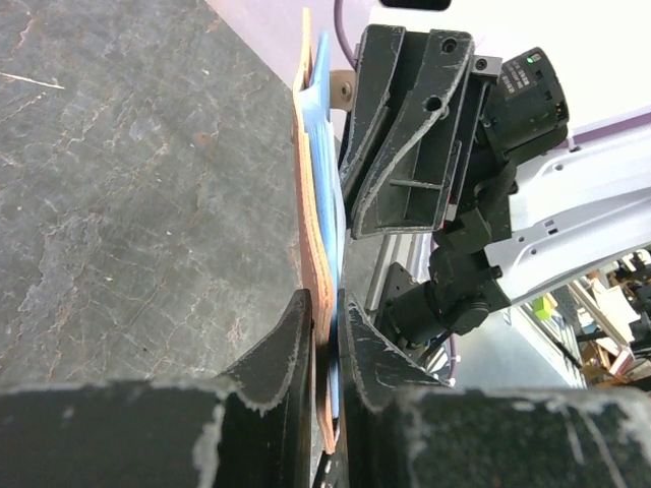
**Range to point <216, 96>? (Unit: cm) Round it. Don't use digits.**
Fifty-four centimetres

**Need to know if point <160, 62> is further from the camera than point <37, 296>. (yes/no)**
Yes

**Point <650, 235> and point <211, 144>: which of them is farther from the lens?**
Point <211, 144>

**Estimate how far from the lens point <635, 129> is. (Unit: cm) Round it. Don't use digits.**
Thirty-three centimetres

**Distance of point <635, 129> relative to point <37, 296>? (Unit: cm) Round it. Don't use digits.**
Forty-four centimetres

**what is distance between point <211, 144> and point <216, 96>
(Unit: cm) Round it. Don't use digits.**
Nine centimetres

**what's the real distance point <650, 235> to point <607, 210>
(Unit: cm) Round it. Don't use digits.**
Four centimetres

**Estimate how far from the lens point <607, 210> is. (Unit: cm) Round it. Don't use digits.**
Thirty-nine centimetres

